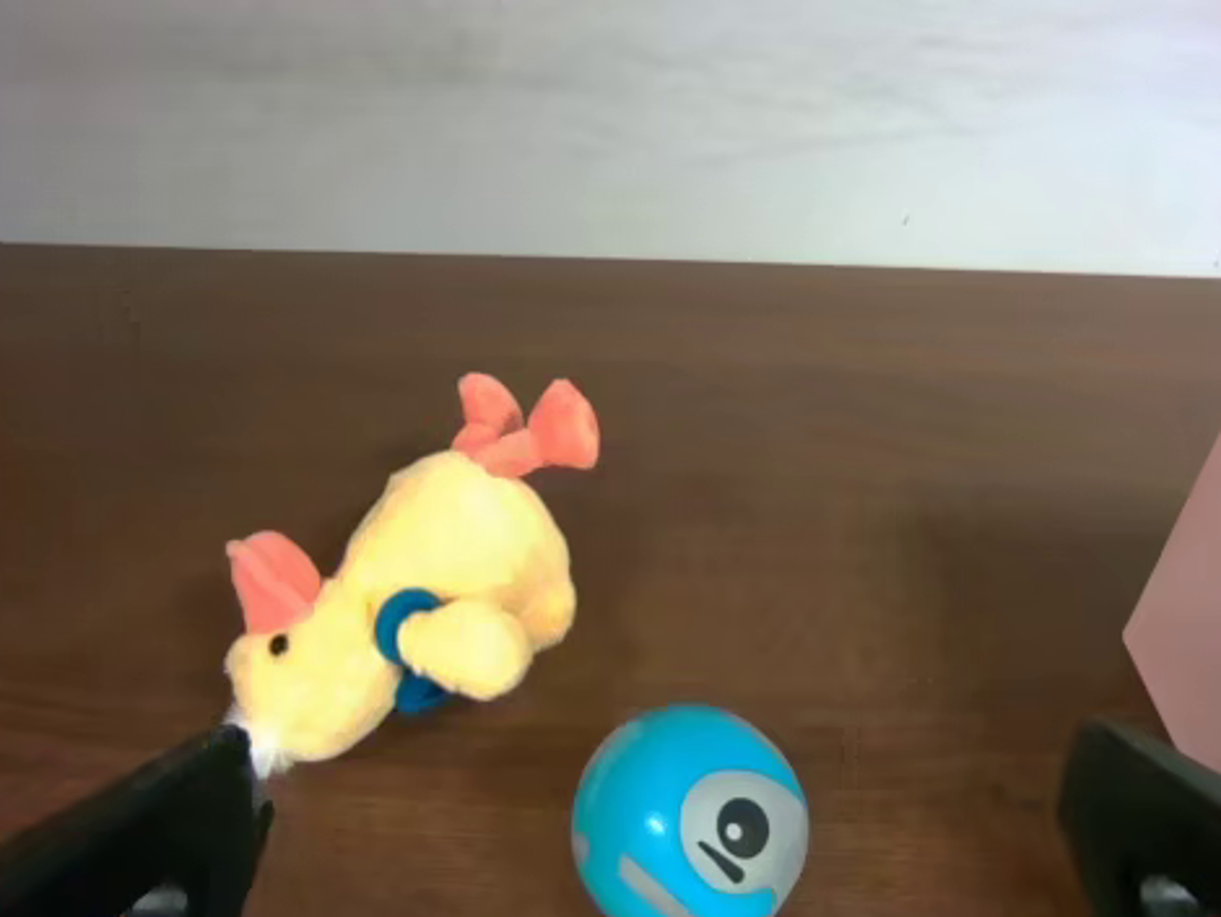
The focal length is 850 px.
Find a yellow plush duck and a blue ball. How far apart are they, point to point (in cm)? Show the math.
Yellow plush duck: at (445, 601), depth ≈ 26.0 cm
Blue ball: at (687, 829), depth ≈ 18.6 cm
Offset in the image plane ≈ 8.3 cm
Depth offset = 26.0 - 18.6 = 7.4 cm
Total distance = √(offset in the image plane² + depth offset²) = √(8.3² + 7.4²) = 11.1 cm
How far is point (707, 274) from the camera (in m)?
0.579
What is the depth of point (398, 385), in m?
0.451
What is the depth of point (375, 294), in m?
0.547
